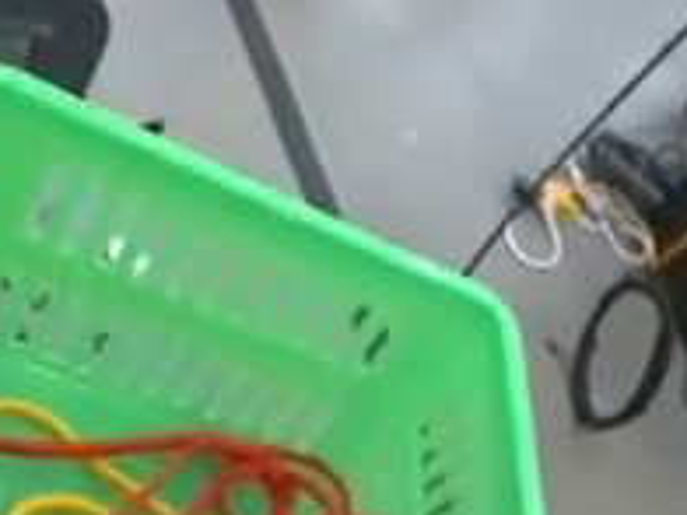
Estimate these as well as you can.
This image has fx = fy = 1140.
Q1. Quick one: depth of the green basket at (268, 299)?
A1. I'd say 22.5 cm.

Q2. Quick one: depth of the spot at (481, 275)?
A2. I'd say 210.2 cm.

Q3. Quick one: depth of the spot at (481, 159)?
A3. I'd say 238.4 cm.

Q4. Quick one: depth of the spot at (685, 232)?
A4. I'd say 231.6 cm.

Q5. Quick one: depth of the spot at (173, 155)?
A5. I'd say 20.6 cm.

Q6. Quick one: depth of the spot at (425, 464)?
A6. I'd say 22.5 cm.

